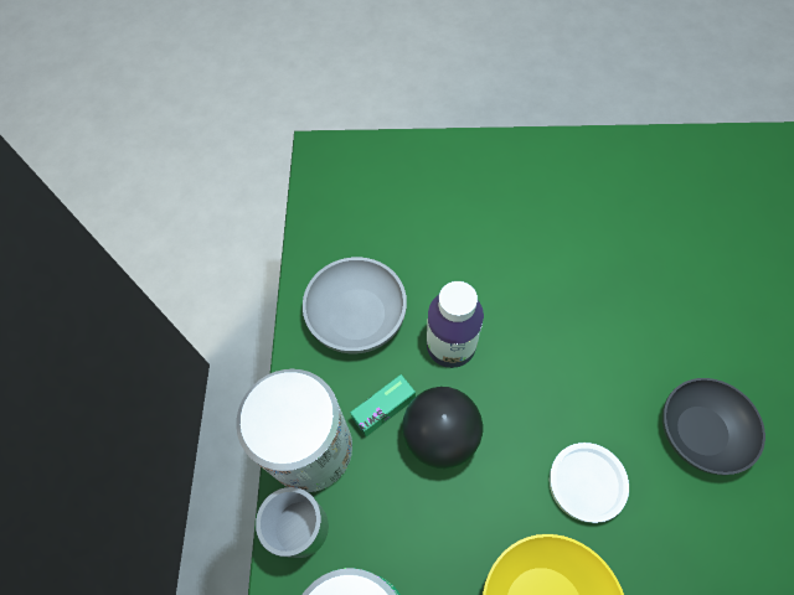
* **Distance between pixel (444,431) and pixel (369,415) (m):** 0.079
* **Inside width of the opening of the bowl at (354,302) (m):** 0.090
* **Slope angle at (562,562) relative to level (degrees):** 55
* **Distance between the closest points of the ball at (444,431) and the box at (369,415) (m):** 0.008
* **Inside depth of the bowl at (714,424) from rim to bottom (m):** 0.021
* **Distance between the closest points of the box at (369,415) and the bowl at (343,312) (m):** 0.032
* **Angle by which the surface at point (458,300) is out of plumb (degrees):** 90
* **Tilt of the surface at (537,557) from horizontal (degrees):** 55
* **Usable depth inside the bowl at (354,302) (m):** 0.026
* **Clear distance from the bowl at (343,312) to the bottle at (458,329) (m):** 0.024
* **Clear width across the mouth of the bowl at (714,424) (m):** 0.078
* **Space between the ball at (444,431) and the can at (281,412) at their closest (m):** 0.045
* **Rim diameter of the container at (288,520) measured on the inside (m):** 0.042
